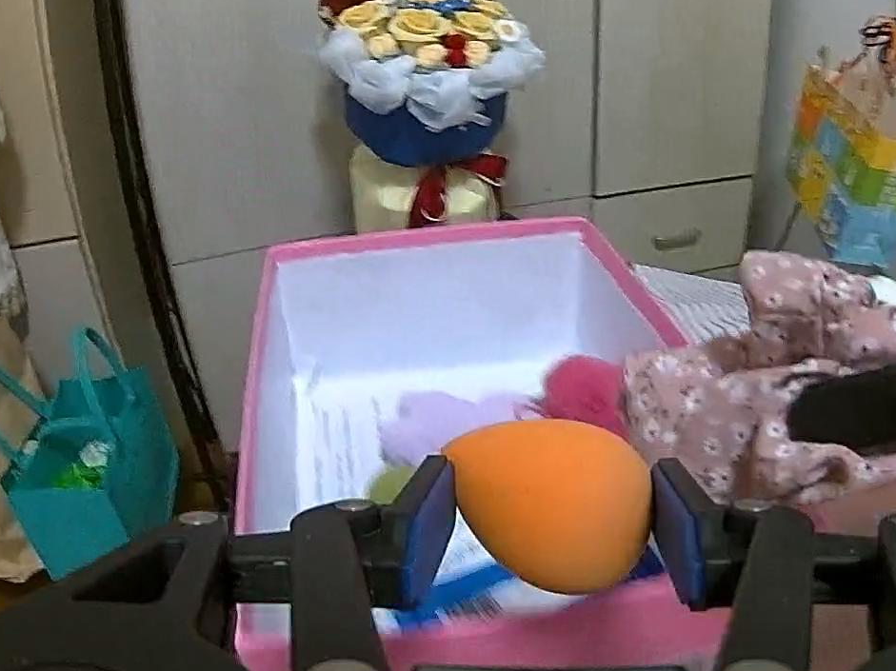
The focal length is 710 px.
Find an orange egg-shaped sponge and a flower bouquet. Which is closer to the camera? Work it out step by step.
Orange egg-shaped sponge: at (550, 495), depth ≈ 13.4 cm
Flower bouquet: at (429, 61), depth ≈ 72.0 cm
Depths: 13.4 < 72.0
Closer: orange egg-shaped sponge
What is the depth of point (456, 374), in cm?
47.6
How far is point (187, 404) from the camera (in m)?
0.85
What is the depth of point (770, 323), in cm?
17.4
